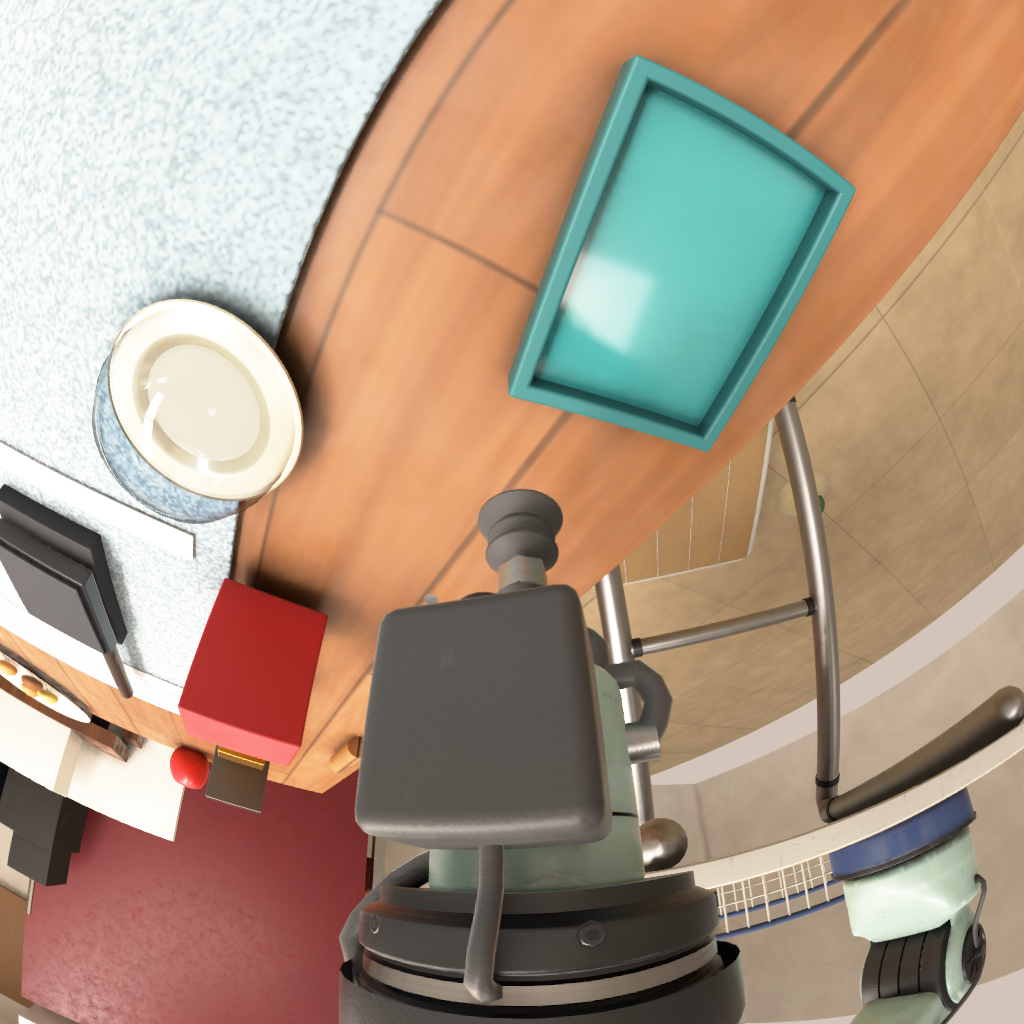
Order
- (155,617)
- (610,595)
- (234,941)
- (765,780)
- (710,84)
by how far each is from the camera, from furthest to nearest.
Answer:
(765,780), (234,941), (610,595), (155,617), (710,84)

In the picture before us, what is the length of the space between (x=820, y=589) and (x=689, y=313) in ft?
2.604

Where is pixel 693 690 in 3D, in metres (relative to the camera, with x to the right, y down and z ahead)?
(1.009, 0.993, 2.315)

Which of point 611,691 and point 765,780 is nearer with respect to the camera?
point 611,691

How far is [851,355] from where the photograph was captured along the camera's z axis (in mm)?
946

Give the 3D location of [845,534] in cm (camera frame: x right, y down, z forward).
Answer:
(126.5, 8.5, 144.4)

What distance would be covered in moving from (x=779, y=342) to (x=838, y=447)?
1301 millimetres

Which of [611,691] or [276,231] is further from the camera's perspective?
[276,231]

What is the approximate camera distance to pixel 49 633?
0.398m

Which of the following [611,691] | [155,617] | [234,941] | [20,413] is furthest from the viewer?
[234,941]

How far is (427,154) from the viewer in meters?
0.136

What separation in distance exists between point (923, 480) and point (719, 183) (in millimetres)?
1845

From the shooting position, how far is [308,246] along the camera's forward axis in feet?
0.504

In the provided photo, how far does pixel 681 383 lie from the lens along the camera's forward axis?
0.661 feet

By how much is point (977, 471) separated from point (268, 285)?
2293 mm

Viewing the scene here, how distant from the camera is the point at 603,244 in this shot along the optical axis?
15.7 cm

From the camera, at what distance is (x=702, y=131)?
122 mm

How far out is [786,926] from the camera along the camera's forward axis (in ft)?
8.455

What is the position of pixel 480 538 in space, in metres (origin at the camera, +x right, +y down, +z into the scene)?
(-0.019, 0.016, 0.283)

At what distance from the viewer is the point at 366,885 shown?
183.9cm

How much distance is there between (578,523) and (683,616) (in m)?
1.661

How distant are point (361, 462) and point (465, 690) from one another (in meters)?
0.203

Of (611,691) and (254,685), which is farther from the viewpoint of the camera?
(254,685)
